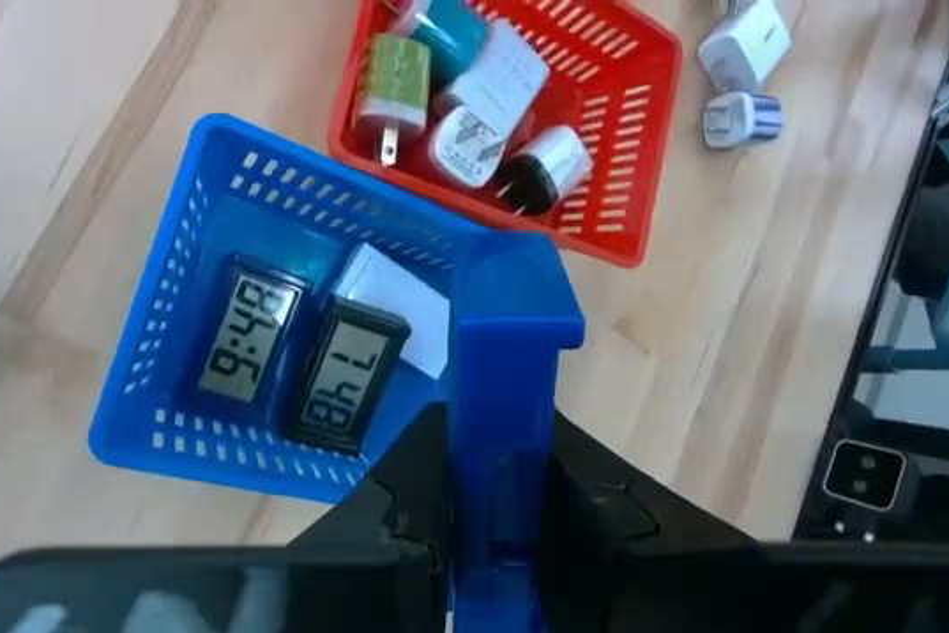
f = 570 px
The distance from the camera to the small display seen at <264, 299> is 23.0cm.
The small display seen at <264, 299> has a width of 2.3cm.
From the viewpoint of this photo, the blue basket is 23.1cm away.
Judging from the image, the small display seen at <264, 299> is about 5.0cm long.
